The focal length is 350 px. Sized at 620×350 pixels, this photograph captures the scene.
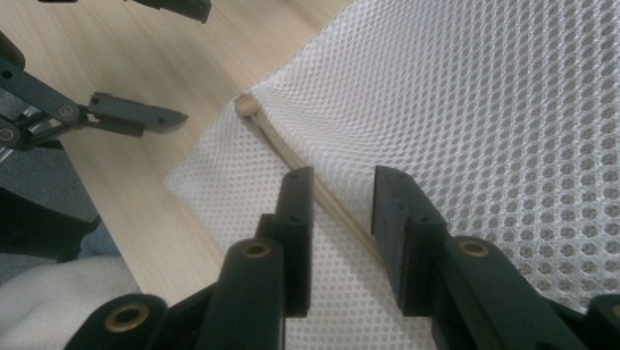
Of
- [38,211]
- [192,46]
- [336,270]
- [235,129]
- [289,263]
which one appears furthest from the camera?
[38,211]

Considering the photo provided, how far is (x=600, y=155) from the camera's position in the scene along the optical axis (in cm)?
9.1

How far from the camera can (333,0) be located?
21.4 centimetres

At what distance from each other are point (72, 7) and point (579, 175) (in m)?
0.354

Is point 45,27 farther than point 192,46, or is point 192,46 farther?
point 45,27

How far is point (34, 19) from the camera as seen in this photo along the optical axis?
287mm

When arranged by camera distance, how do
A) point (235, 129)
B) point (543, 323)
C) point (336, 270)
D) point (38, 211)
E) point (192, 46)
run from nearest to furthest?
point (543, 323), point (336, 270), point (235, 129), point (192, 46), point (38, 211)

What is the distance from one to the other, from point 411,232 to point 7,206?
1.286 ft

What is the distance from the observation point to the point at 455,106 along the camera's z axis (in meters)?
0.156

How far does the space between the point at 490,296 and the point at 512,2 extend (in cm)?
14.5

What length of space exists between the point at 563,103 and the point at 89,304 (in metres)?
0.264

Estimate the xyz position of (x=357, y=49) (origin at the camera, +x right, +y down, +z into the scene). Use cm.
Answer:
(2.8, -7.3, 19.8)

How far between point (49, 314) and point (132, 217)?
76 mm

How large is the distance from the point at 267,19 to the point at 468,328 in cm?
21.6

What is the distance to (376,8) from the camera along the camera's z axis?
199mm

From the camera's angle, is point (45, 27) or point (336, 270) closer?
point (336, 270)

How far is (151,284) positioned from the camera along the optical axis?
0.207m

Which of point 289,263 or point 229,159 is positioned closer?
point 289,263

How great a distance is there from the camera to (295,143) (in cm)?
17.4

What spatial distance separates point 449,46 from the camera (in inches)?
6.66

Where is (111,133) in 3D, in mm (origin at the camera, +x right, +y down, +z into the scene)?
(-138, -29, 239)

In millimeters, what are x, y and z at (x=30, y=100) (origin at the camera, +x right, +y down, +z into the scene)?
(-121, -32, 149)

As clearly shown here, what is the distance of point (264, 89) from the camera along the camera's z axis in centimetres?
20.5
